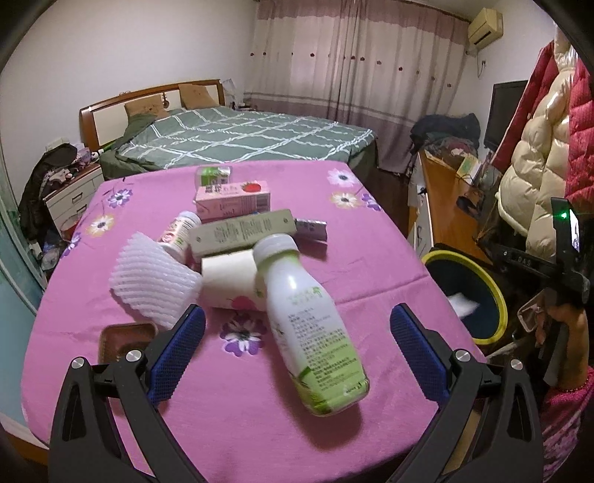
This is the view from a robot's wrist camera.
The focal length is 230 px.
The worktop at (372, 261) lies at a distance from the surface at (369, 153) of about 168.9 cm.
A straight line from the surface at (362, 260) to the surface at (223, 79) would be 333.9 cm long.
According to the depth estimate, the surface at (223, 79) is 246.2 cm from the camera.
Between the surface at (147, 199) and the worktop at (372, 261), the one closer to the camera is the worktop at (372, 261).
